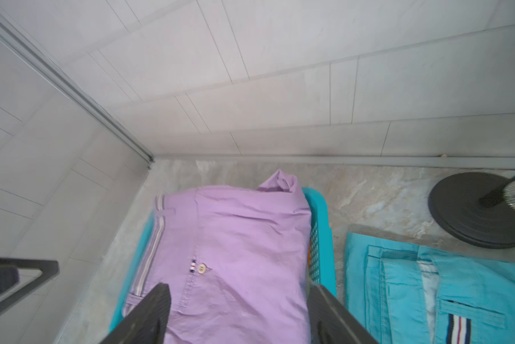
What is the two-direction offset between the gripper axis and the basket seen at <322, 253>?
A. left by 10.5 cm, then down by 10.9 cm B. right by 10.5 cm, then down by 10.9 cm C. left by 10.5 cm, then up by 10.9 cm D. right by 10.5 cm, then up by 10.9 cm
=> B. right by 10.5 cm, then down by 10.9 cm
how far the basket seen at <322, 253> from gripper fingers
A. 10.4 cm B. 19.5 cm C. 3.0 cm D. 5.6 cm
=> B. 19.5 cm
